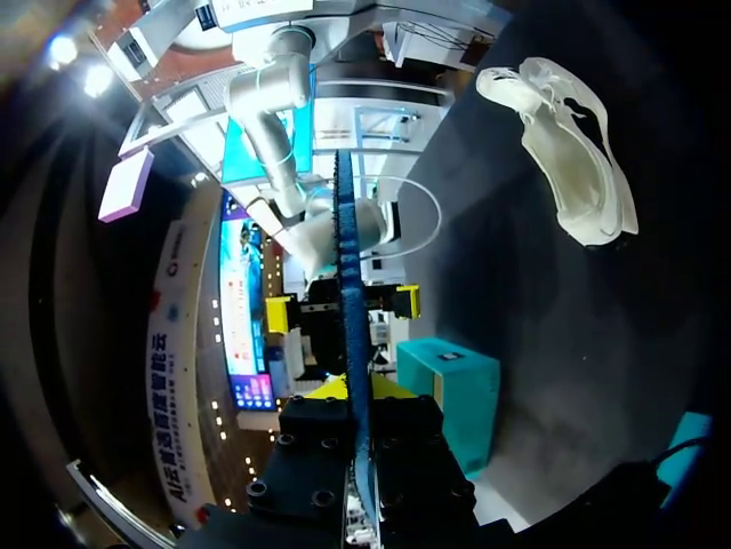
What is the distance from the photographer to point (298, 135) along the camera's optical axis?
1399 millimetres

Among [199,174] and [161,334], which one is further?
[161,334]

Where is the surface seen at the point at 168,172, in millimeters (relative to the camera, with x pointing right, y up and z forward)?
(-4367, 2415, 3678)

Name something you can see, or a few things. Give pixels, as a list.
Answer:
- shoe (565, 150)
- insole (348, 287)

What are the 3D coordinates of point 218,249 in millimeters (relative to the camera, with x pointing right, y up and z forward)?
(-4432, 923, 6423)

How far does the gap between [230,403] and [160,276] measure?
14.099ft

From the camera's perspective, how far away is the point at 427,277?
832mm

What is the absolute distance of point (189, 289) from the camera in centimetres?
460.8

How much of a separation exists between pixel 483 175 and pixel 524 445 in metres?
0.562

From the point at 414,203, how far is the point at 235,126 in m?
1.451

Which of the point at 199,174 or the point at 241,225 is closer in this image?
the point at 199,174

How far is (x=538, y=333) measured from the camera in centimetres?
32.2

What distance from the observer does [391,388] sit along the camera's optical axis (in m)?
0.098

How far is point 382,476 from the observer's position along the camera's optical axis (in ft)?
0.174

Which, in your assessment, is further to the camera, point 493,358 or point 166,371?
point 166,371

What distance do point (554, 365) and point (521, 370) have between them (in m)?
0.089

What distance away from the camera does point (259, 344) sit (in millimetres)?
6816

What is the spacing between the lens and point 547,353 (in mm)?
296
